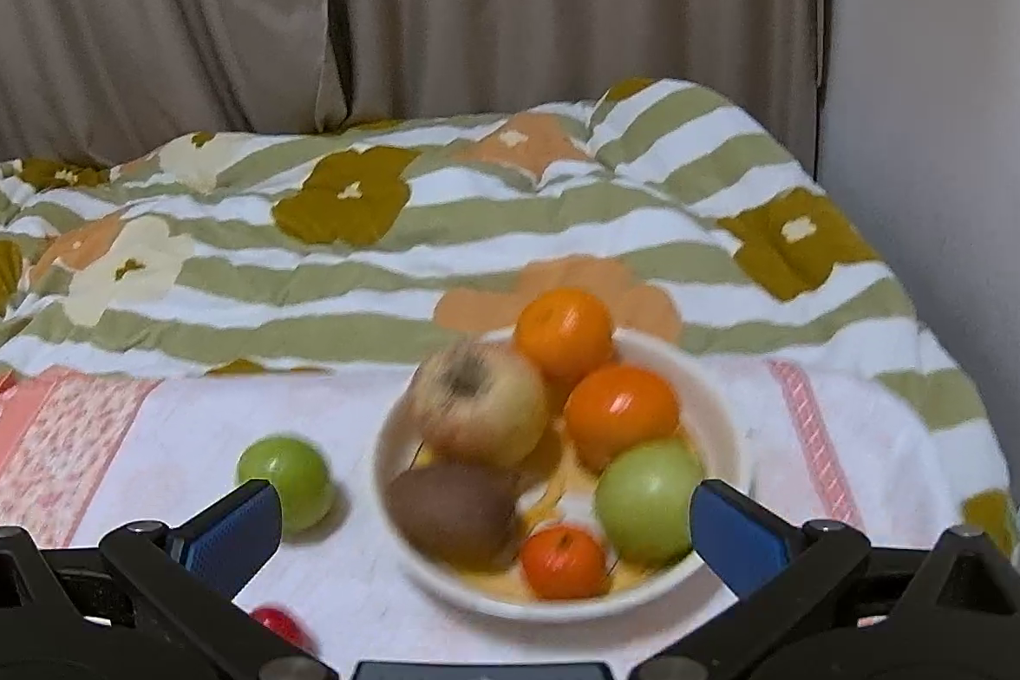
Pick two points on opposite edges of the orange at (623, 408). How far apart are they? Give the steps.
Physical span ≈ 5.8 cm
Opposite edges: (569, 435), (670, 385)
Span in pixels = sqrt((670 - 569)^2 + (435 - 385)^2) = 113 px
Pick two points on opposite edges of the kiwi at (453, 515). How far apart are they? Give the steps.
Physical span ≈ 6.1 cm
Opposite edges: (388, 512), (516, 519)
Span in pixels = sqrt((516 - 388)^2 + (519 - 512)^2) = 128 px
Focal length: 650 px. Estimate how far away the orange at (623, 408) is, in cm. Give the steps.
Depth = focal length * physical span / span in pixels = 650 * 5.8 / 113 = 33.4 cm
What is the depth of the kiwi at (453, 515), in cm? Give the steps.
Depth = focal length * physical span / span in pixels = 650 * 6.1 / 128 = 31.0 cm
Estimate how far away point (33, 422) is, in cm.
42.8
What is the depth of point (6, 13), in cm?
116.7
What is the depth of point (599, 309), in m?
0.36
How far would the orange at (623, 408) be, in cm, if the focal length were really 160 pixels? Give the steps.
Depth = focal length * physical span / span in pixels = 160 * 5.8 / 113 = 8.2 cm
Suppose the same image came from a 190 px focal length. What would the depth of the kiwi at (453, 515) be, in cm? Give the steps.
Depth = focal length * physical span / span in pixels = 190 * 6.1 / 128 = 9.1 cm
